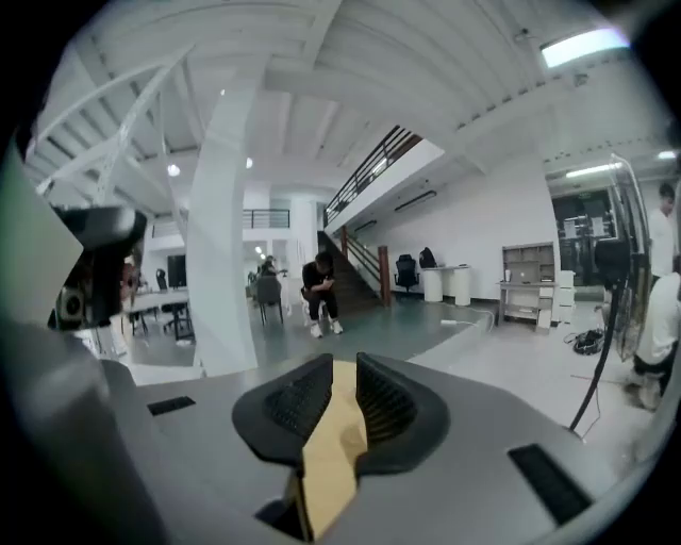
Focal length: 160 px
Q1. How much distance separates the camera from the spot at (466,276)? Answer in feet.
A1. 9.0

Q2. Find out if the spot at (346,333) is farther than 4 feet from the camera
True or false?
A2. true

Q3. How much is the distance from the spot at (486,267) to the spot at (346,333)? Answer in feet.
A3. 9.6

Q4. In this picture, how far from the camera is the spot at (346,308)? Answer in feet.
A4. 11.0

